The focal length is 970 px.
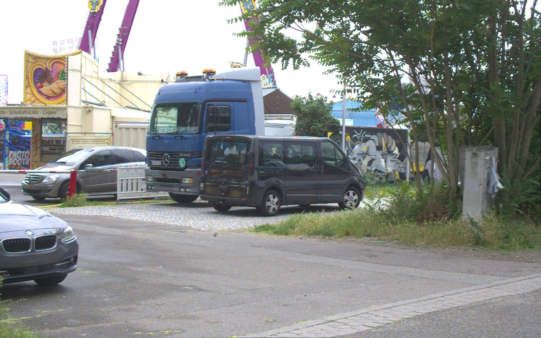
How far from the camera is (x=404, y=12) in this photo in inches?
685

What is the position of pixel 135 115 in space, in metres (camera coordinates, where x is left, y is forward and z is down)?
(4.96, 35.91, -1.85)

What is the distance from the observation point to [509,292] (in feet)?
35.8

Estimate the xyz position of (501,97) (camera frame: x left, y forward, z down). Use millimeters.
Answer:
(-3952, 16375, -1139)

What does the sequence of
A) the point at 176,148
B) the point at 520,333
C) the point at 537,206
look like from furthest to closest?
the point at 176,148, the point at 537,206, the point at 520,333

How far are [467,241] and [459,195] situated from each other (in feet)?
6.63

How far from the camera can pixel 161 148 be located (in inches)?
1046

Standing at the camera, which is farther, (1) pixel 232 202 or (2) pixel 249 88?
(2) pixel 249 88

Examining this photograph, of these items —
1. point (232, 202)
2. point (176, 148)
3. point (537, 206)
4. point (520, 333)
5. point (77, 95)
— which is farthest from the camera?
point (77, 95)

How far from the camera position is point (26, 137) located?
70.3m

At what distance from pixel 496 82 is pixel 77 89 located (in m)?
19.1

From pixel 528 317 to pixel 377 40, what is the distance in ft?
27.7

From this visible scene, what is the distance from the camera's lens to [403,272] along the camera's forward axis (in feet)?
42.4

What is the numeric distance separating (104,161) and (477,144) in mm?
13677

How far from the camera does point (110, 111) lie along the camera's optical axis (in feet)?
115

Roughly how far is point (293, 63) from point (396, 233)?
137 inches

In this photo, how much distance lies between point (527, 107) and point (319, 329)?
8.96m

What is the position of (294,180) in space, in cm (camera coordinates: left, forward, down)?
(-63, 2347, 37)

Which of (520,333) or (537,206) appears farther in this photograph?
(537,206)

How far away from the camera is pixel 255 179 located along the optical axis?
2279cm

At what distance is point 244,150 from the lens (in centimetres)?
2458

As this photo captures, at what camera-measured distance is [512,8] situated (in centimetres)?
1819

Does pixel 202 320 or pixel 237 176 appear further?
pixel 237 176
